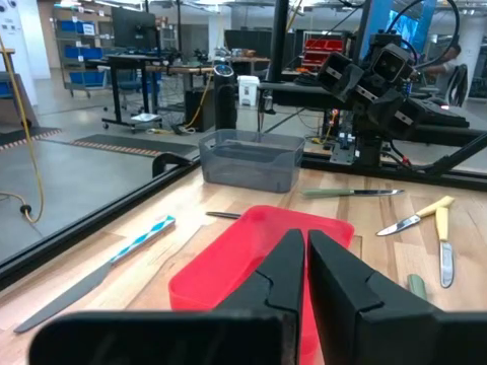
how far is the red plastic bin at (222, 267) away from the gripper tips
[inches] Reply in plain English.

Straight-line range from the fingertips to the red plastic bin at (222, 267): 10.3 inches.

